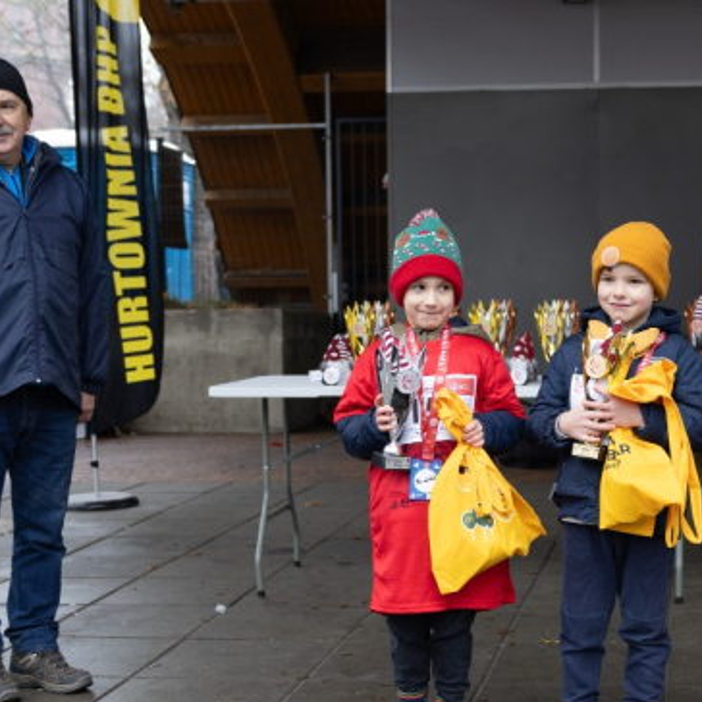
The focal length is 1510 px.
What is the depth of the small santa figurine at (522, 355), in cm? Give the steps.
Endpoints: (521, 333), (523, 385)
Actual size ~ 25.0 cm
Apparent size = sqrt((523 - 521)**2 + (385 - 333)**2) = 52 px
Distance from the camera = focal length * actual size / apparent size = 1510 * 25.0 / 52 = 726.0 cm
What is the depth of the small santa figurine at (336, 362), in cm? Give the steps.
Endpoints: (344, 333), (329, 385)
Actual size ~ 25.6 cm
Apparent size = sqrt((344 - 329)**2 + (385 - 333)**2) = 54 px
Distance from the camera = focal length * actual size / apparent size = 1510 * 25.6 / 54 = 715.9 cm
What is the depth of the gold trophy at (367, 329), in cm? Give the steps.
Endpoints: (355, 302), (355, 359)
Actual size ~ 26.9 cm
Apparent size = 359 - 302 = 57 px
Distance from the camera = focal length * actual size / apparent size = 1510 * 26.9 / 57 = 712.6 cm
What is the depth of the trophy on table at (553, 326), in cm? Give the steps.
Endpoints: (548, 300), (548, 362)
Actual size ~ 30.6 cm
Apparent size = 362 - 300 = 62 px
Distance from the camera = focal length * actual size / apparent size = 1510 * 30.6 / 62 = 745.3 cm
